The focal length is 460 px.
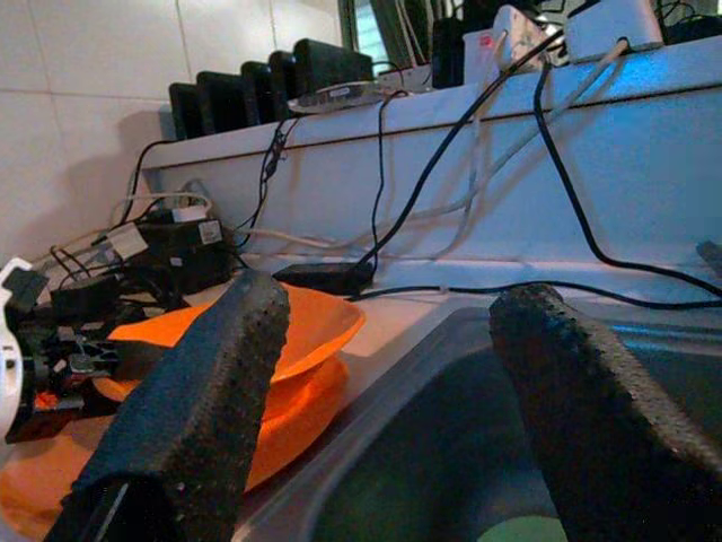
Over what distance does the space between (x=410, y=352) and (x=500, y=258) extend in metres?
0.182

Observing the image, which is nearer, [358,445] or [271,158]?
[358,445]

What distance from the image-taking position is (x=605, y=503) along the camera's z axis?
0.215 ft

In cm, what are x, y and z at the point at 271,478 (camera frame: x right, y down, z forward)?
(-5.6, 13.1, 27.5)

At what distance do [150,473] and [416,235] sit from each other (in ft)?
1.773

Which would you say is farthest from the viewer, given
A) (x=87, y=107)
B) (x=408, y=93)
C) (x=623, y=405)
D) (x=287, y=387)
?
(x=87, y=107)

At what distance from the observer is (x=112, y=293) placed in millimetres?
567

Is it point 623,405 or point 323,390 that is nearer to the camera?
point 623,405

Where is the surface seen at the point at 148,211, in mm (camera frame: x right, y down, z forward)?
(-349, -86, 732)

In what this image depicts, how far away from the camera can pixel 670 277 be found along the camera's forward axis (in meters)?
0.426

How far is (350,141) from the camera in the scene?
593 millimetres

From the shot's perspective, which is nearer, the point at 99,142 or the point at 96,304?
the point at 96,304

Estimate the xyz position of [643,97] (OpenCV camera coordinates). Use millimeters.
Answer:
(259, -154, 415)

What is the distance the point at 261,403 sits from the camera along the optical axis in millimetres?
81

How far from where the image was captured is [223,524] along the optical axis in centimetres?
6.6

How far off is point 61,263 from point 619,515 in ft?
2.751

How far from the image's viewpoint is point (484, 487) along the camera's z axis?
411 millimetres

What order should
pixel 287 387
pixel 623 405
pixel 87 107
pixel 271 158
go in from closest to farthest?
pixel 623 405, pixel 287 387, pixel 271 158, pixel 87 107

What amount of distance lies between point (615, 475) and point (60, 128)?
91.6cm

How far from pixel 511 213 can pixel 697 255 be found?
0.177 meters

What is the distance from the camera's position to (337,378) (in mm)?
347

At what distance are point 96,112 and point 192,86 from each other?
17.2cm

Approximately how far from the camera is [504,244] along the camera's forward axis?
521mm
